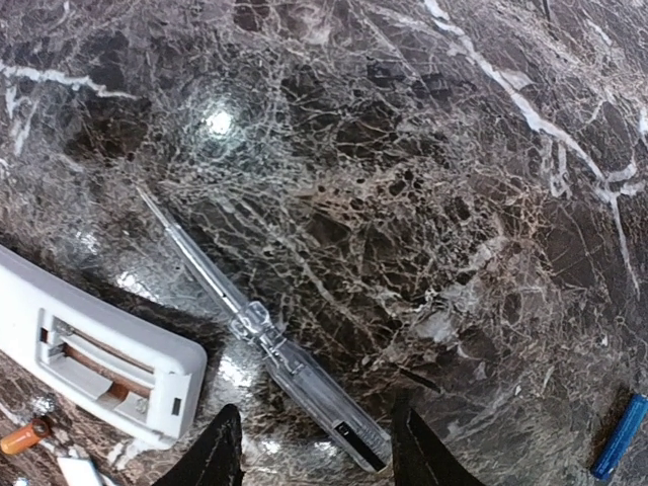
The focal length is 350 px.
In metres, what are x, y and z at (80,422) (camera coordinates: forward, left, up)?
(0.114, 0.103, -0.079)

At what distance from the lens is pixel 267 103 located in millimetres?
110

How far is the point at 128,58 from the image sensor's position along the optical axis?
114 millimetres

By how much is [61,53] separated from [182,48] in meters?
0.071

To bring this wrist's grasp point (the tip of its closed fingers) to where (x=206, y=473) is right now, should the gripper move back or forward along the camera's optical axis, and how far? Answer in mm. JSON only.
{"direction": "back", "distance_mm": 33}

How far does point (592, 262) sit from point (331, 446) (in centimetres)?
11.9

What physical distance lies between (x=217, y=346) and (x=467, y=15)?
0.508ft

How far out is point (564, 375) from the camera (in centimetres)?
10.4

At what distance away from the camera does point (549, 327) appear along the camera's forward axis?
0.342ft

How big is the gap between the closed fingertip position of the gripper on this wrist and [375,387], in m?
0.025

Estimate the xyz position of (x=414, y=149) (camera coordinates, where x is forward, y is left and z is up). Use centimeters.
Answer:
(10.8, -3.3, 3.1)

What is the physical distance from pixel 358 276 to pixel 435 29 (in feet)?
0.313

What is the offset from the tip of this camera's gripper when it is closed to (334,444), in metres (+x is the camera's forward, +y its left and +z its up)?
(0.015, -0.007, -0.019)

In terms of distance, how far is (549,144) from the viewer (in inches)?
4.12

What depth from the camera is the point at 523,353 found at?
0.105m

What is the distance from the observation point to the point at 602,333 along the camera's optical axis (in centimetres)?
10.3

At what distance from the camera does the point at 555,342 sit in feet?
0.341

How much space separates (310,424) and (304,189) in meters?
0.080

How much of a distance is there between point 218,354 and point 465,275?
87 mm

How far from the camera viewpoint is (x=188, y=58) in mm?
112

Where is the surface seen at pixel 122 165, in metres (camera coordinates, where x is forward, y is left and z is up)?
(0.113, 0.072, 0.029)

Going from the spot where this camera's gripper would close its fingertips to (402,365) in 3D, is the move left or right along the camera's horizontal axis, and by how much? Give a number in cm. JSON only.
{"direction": "right", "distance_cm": 2.9}
